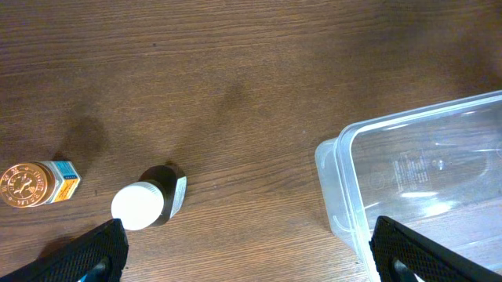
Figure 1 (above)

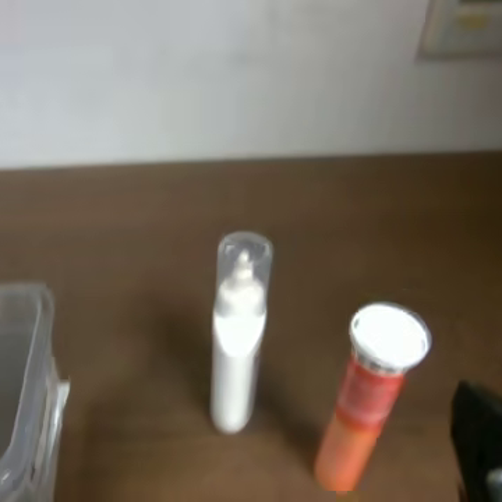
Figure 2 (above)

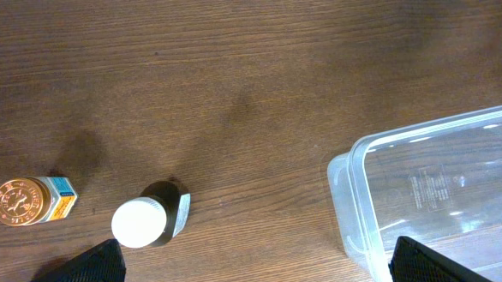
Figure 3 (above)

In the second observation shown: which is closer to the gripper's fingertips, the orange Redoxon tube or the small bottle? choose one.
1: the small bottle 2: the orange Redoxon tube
2
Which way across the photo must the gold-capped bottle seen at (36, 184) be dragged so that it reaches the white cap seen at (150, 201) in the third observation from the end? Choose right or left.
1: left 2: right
2
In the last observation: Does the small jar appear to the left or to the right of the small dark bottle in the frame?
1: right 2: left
2
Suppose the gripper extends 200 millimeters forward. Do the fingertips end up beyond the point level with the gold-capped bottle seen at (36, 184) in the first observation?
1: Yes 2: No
1
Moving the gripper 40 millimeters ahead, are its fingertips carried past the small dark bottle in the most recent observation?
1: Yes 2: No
2
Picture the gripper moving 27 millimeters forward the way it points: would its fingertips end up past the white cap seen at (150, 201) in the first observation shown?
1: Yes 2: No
2
